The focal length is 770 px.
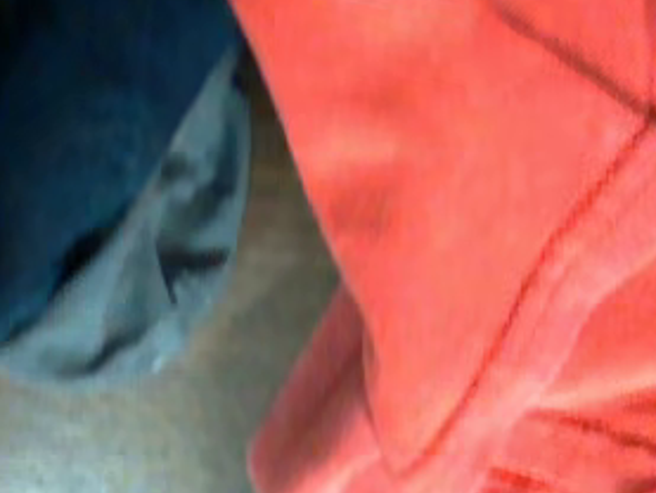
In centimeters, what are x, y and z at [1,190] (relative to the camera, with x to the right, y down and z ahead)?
(-5.1, -0.9, 11.8)

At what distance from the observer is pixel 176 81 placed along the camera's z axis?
126 millimetres

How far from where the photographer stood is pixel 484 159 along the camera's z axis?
14.2cm

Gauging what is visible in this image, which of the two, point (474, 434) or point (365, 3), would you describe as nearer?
point (365, 3)

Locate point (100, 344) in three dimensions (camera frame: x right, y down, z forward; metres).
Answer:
(-0.043, 0.018, 0.143)

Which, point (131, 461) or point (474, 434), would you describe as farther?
point (131, 461)

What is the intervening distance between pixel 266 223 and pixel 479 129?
0.191 ft

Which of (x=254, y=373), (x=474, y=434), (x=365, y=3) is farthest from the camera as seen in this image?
(x=254, y=373)

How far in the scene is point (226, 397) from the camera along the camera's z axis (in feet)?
0.63

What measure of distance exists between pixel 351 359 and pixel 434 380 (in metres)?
0.02

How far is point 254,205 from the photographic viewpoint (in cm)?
17.7

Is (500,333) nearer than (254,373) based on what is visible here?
Yes

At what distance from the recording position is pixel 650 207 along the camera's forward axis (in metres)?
0.15

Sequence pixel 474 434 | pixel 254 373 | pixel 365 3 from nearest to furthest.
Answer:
pixel 365 3 < pixel 474 434 < pixel 254 373

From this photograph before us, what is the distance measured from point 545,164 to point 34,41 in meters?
0.09

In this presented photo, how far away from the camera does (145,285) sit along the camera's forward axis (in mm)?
148

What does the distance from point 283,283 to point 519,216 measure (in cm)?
6.1

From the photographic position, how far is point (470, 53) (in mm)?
137

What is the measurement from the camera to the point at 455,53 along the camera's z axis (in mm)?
137

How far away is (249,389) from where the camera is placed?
19.0cm

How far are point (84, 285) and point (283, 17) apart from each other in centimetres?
5.8

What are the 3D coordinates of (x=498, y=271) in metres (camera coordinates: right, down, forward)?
(0.032, 0.005, 0.147)

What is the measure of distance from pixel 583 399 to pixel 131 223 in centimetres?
10.1
